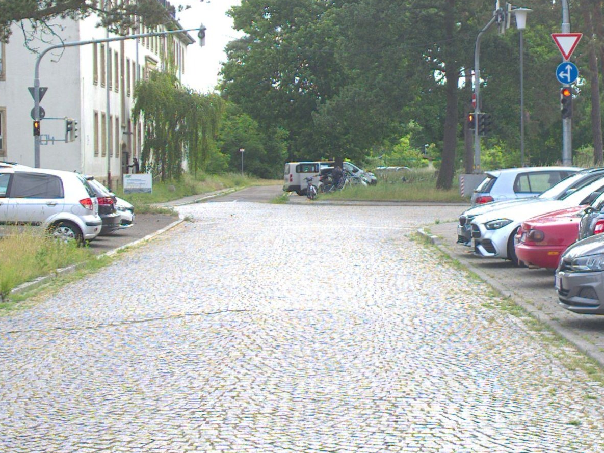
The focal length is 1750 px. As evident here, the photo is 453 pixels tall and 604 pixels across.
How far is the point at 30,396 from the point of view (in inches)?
459

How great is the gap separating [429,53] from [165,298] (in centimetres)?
5594

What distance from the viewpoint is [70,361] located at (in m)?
14.0

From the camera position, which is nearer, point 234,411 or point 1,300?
point 234,411

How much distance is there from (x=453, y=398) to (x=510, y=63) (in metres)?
60.5

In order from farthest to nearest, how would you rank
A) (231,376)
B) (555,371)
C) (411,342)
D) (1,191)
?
1. (1,191)
2. (411,342)
3. (555,371)
4. (231,376)

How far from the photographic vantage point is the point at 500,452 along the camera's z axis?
9.46 m

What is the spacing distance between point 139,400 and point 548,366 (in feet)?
13.0

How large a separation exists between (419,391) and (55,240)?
17003mm

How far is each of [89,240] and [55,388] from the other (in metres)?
16.1

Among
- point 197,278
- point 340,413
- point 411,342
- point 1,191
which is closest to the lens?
point 340,413

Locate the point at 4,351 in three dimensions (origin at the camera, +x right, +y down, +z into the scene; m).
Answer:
(-2.48, 1.04, 14.65)

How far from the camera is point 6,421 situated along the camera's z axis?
34.9 feet

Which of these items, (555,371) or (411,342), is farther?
(411,342)

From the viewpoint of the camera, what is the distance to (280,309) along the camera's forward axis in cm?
1829

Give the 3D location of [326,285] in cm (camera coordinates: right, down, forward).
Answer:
(30, 73, 2182)

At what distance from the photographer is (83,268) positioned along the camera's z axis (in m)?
26.2

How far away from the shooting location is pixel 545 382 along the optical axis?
1267 cm

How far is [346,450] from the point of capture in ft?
30.7

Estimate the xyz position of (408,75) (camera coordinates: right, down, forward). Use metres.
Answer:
(4.42, -6.27, 72.84)

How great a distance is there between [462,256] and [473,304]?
10.1 metres

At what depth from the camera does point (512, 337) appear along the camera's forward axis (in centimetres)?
1599

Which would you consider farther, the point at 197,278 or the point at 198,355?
the point at 197,278
